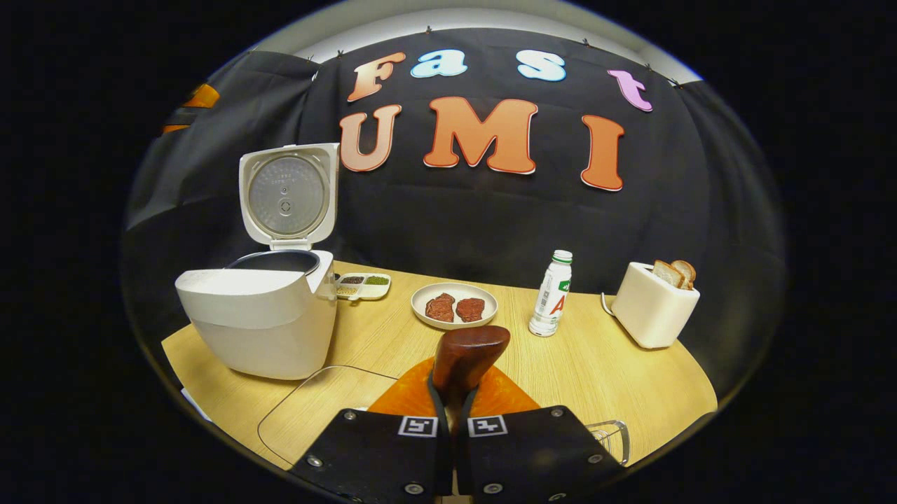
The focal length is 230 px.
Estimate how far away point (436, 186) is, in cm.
73.5
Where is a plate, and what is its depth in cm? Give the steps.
Location: (462, 291)
Endpoints: (412, 306), (497, 306)
Size in the image = 497 - 412 = 85 px
Actual size ~ 20.2 cm
Depth = focal length * actual size / size in the image = 230 * 20.2 / 85 = 54.7 cm
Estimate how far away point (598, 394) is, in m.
0.22
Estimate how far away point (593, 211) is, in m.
0.62
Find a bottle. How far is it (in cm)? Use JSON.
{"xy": [556, 282], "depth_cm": 37.7}
